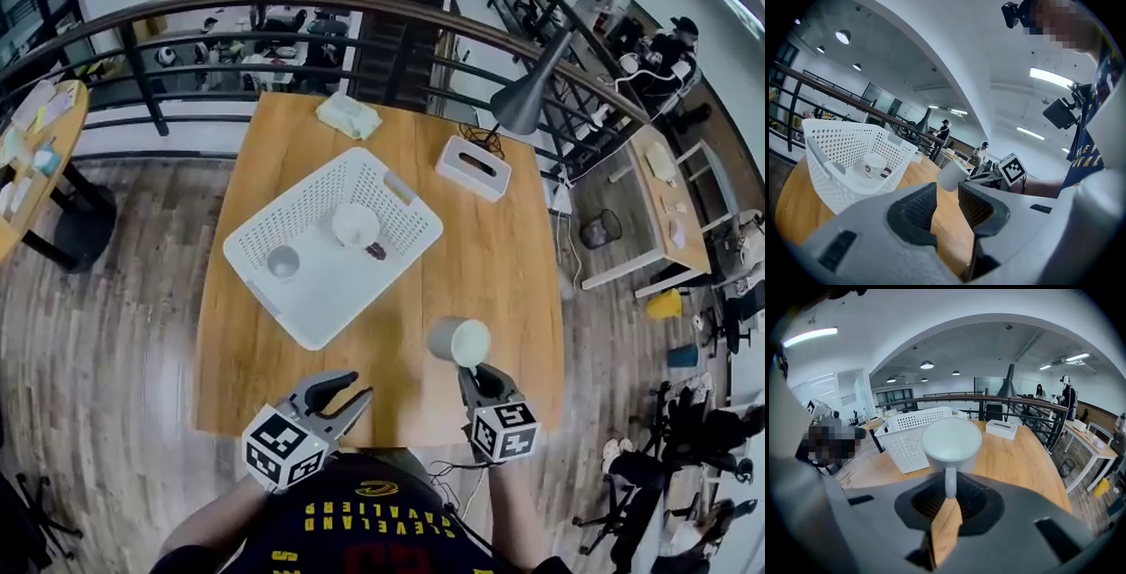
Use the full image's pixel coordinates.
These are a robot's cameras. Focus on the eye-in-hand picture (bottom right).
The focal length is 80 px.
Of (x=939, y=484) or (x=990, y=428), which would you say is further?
(x=990, y=428)

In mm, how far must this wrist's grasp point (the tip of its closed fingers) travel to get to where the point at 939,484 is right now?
25

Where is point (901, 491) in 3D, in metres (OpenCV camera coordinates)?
(-0.041, 0.050, 0.054)

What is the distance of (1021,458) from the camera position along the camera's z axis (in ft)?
1.144

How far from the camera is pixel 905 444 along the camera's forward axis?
0.270m

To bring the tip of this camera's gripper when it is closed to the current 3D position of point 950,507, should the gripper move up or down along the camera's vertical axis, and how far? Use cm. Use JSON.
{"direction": "down", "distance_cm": 18.9}

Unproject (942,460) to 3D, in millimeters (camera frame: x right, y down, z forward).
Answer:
(-11, 36, 95)

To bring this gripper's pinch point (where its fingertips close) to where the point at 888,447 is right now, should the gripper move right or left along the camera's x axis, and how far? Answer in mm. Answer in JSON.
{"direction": "left", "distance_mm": 209}

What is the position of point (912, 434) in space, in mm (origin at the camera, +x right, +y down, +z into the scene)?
(-128, 14, 264)

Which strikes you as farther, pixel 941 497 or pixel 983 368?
pixel 983 368

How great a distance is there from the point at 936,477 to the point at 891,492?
4.9 cm

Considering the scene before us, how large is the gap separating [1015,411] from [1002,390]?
3789mm

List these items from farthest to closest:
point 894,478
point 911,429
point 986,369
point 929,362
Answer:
point 986,369 → point 929,362 → point 894,478 → point 911,429

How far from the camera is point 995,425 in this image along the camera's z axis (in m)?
0.581

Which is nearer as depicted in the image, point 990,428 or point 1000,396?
point 1000,396

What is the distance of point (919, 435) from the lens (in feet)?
0.907

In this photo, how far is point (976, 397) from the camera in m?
1.056

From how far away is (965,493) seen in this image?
0.255 ft

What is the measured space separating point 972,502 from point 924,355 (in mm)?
5172

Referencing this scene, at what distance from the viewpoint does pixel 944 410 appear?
52.0cm

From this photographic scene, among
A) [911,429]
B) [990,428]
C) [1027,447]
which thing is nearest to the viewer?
[911,429]

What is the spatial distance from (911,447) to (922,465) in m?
0.110

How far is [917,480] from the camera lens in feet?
0.243

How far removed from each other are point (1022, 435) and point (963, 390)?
21.132 feet

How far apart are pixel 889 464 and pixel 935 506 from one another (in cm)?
43.3

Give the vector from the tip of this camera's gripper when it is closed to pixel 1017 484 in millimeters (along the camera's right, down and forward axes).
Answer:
(261, 156, 134)

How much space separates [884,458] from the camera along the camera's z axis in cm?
40.5
